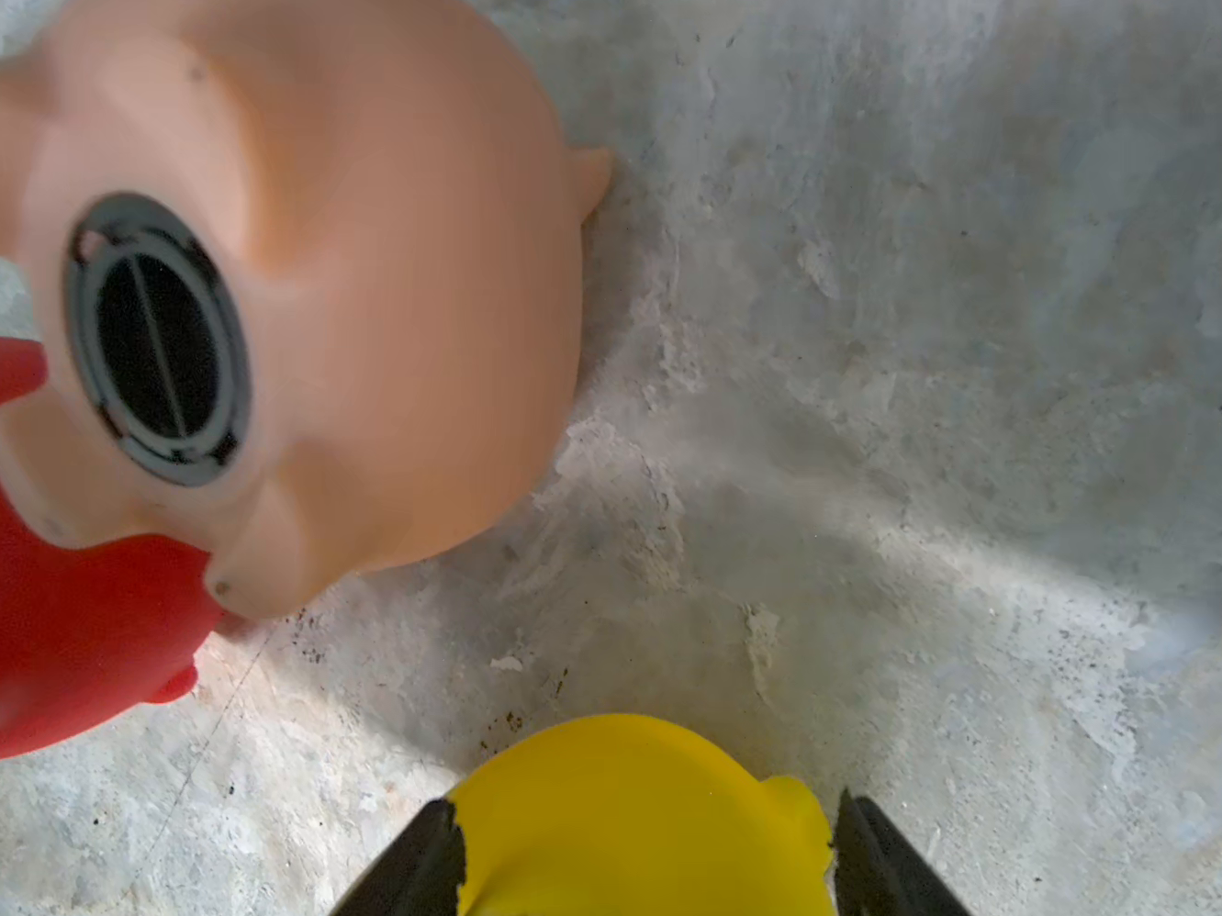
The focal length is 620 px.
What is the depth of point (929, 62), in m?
0.142
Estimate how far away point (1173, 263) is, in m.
0.129
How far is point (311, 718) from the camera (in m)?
0.221
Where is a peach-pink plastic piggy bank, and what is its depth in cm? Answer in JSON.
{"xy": [266, 168], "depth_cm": 8.0}
